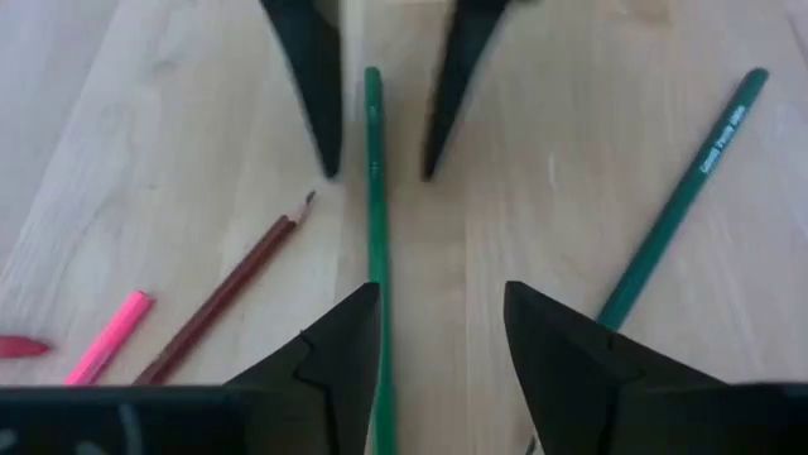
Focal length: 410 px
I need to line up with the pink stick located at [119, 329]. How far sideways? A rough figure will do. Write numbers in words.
Left by one hundred fourteen millimetres
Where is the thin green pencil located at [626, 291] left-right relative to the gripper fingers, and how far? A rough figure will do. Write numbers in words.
Right by sixty-four millimetres
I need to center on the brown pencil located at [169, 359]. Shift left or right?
Left
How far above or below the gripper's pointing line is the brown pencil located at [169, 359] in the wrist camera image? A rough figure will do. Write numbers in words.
Down by thirty-five millimetres
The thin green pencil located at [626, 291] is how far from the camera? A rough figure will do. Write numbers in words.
One hundred thirty-seven millimetres
